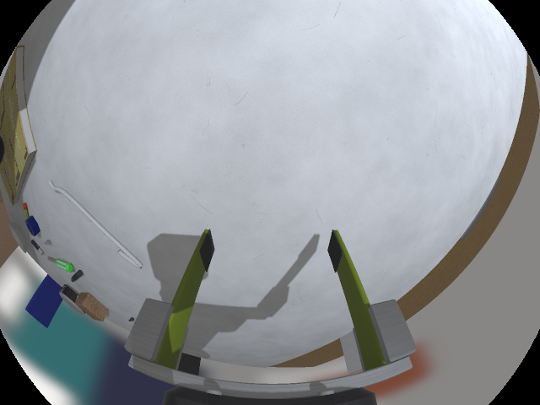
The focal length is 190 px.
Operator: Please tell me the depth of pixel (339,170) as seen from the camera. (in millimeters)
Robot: 113 mm
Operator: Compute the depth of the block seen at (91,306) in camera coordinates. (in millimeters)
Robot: 202 mm
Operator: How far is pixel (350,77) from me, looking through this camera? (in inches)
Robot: 3.3 in
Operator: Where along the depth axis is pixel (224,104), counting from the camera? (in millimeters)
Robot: 91 mm
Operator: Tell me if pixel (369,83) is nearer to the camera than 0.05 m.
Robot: no
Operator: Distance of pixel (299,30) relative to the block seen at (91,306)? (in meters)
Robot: 0.497 m
